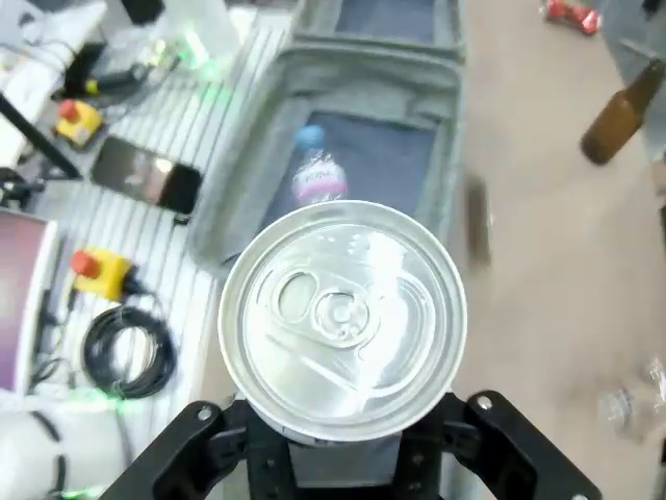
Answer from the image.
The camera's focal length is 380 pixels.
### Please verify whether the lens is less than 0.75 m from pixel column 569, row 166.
Yes.

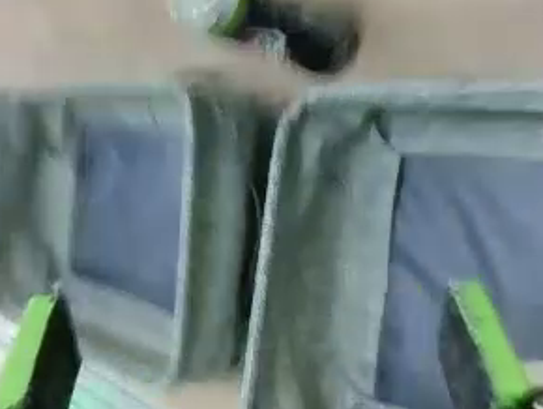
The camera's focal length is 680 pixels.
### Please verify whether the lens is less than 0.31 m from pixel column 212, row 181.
No.

